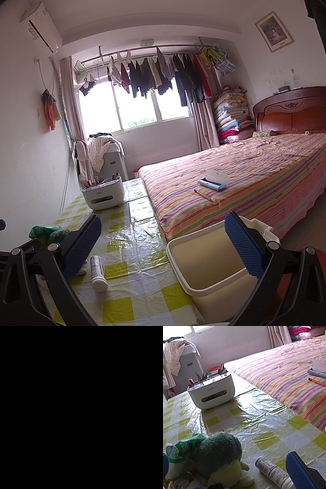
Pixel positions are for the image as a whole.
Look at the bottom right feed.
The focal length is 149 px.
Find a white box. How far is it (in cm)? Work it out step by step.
Pixel: (211, 392)
Edges: (192, 399), (233, 382)
Span in the image = √((233 - 192)² + (399 - 382)²) = 44 px
Actual span ≈ 19.0 cm
Depth = focal length × actual span / span in the image = 149 × 19.0 / 44 = 64.3 cm
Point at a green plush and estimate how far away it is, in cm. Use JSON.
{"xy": [222, 461], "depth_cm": 25.3}
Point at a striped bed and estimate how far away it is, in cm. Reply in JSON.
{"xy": [282, 372], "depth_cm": 76.2}
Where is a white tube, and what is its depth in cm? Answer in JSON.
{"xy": [274, 475], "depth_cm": 23.9}
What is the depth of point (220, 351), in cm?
269.8
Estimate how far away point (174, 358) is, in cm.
197.7
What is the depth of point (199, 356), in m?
2.240
